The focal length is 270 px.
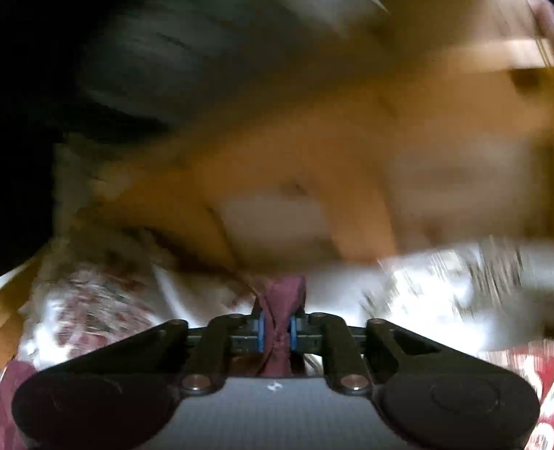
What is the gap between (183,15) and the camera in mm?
113

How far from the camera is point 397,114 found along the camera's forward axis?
6.11 inches

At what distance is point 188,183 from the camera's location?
10.76 inches

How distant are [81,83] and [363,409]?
279mm

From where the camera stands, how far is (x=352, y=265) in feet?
0.68

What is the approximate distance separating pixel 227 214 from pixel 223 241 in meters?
0.04

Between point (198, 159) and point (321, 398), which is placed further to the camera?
point (198, 159)

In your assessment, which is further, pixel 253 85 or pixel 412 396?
pixel 253 85

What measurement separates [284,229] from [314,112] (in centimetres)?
11.6

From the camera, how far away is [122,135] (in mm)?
209

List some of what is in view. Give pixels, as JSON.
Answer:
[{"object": "sleeve", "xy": [285, 298]}]

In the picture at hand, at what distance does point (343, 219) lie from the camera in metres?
0.22

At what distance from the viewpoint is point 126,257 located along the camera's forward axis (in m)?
0.29

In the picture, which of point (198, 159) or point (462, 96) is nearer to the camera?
point (462, 96)

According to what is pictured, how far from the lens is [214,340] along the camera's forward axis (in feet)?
0.25

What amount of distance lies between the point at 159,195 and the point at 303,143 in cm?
19.2

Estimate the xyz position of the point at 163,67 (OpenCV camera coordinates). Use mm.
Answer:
(-72, -102, 140)

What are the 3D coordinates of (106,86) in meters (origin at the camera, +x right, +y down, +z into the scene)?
(-0.133, -0.111, 0.161)
